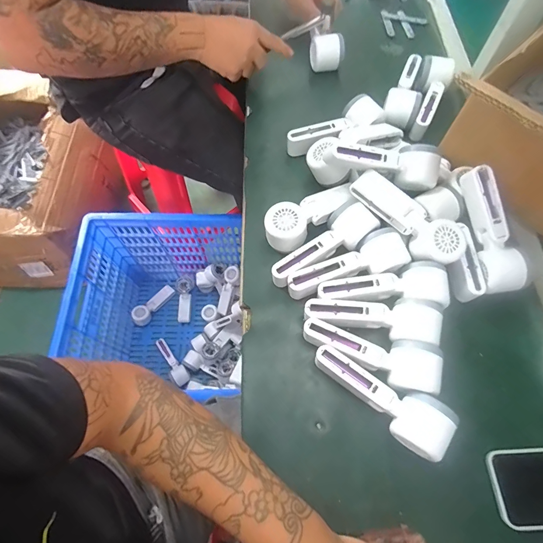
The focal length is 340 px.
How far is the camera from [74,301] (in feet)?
2.689

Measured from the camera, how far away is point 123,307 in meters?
1.121

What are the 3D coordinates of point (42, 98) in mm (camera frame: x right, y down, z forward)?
(-741, -561, 1101)

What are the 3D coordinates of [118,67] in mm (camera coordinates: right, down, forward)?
(-229, -305, 509)

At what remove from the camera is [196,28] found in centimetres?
52.4

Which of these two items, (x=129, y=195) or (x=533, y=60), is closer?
(x=533, y=60)

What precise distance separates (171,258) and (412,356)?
89.6cm

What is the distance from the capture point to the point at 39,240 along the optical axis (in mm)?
978

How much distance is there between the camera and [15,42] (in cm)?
44.0

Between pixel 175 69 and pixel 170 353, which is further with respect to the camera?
pixel 170 353

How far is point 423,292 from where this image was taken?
43.7 cm

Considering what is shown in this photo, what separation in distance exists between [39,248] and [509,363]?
3.833ft

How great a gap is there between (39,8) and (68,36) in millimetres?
37

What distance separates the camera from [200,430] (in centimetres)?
32.8

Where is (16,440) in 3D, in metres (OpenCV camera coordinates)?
(-0.168, 0.112, 0.225)

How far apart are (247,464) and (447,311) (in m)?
0.329

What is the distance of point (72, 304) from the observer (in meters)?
0.817

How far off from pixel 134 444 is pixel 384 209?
403 mm

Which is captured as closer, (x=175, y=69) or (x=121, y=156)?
(x=175, y=69)

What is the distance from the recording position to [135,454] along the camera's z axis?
0.317 meters

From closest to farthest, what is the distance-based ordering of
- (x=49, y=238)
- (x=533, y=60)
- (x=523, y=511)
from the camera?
(x=523, y=511), (x=533, y=60), (x=49, y=238)

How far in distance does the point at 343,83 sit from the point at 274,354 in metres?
0.539

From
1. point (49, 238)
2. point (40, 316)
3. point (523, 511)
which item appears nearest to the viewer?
point (523, 511)
